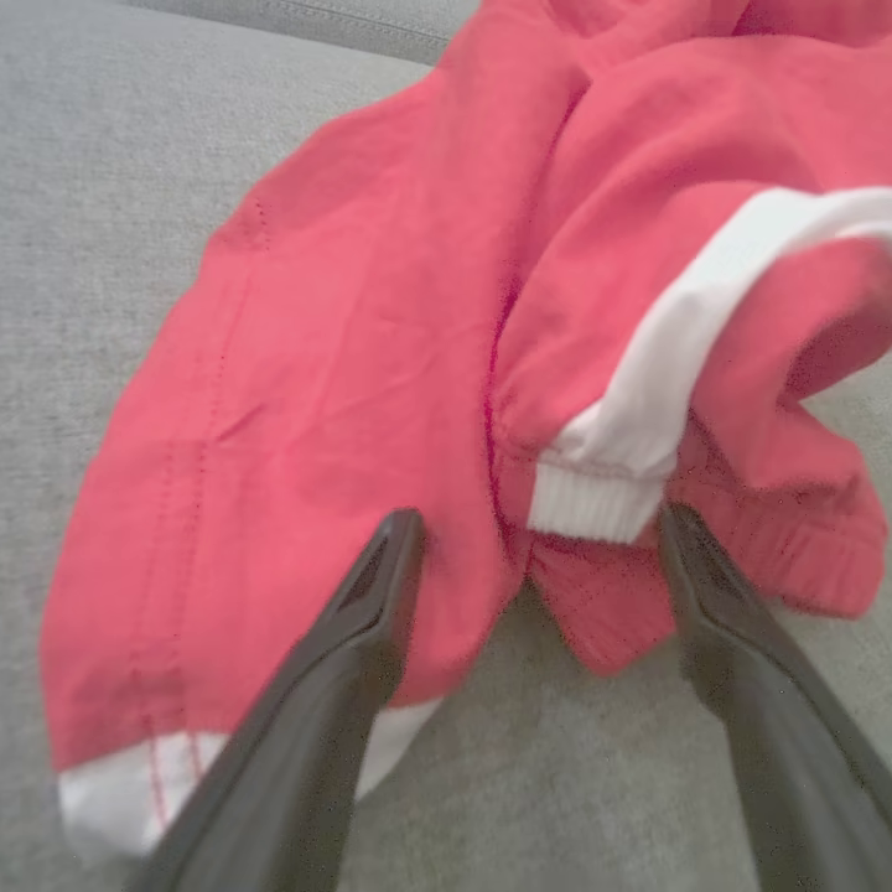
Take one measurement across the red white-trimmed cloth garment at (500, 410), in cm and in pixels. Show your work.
Real span ≈ 13.5 cm
Edges: (388, 99), (593, 666)
Span in pixels = √((593 - 388)² + (666 - 99)²) = 603 px
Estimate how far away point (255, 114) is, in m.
0.208
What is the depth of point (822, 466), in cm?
10.2
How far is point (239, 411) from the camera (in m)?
0.112
